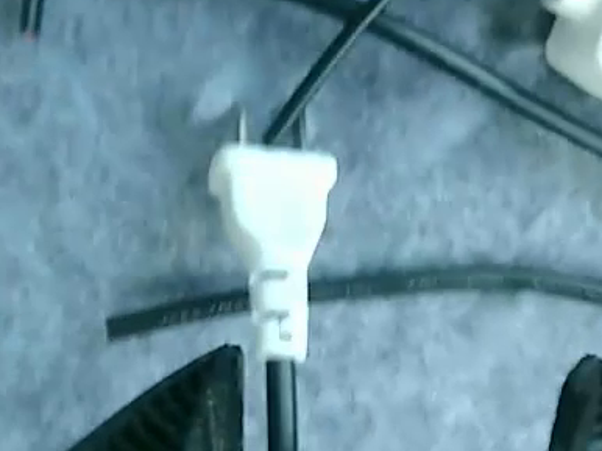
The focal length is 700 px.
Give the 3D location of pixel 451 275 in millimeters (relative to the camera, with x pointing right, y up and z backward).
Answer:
(35, -12, -165)

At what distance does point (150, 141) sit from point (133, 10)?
27 mm

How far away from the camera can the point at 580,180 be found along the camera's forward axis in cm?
17.1

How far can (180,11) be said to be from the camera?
14.6 cm

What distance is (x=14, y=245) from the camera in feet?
0.48

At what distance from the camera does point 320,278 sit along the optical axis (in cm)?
16.2

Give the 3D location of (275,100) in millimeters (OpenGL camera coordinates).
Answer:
(-6, 27, -154)

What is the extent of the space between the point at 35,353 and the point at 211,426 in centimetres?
5.9

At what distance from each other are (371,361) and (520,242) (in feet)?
0.15

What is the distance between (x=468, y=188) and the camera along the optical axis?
16.5 cm

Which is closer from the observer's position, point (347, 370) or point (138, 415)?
point (138, 415)

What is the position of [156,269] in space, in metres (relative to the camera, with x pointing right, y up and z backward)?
(-0.032, -0.010, -0.154)

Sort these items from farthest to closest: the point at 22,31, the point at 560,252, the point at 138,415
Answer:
1. the point at 560,252
2. the point at 22,31
3. the point at 138,415

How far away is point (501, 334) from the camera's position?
0.17 metres

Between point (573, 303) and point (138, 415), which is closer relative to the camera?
point (138, 415)

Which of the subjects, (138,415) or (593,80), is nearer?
(138,415)

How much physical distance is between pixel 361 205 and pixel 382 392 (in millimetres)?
46

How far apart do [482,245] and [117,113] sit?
0.09 meters

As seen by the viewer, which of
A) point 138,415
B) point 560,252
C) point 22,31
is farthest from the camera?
point 560,252

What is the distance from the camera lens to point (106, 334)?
0.15m

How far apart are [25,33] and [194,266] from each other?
0.06 meters

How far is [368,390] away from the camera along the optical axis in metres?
0.17

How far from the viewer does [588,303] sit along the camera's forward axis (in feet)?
0.58
